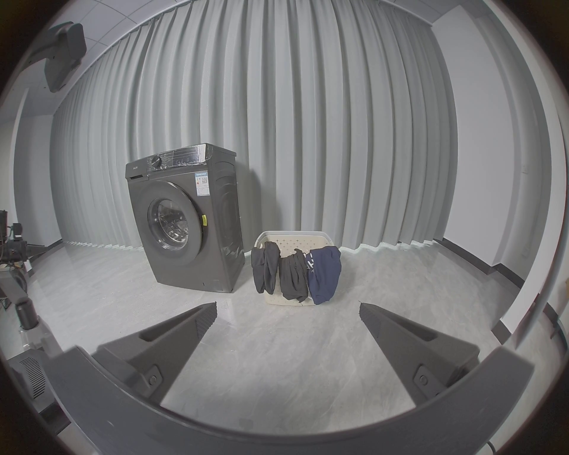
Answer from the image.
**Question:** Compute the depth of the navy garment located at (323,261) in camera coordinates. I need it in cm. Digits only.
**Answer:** 63.0

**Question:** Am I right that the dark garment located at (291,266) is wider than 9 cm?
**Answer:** yep

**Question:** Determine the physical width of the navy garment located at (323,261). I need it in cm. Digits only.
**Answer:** 14.3

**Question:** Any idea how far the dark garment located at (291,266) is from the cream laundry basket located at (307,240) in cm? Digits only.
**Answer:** 29.0

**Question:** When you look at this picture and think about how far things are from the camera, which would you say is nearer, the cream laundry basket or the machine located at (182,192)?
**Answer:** machine

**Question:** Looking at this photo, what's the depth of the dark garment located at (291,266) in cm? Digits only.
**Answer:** 64.5

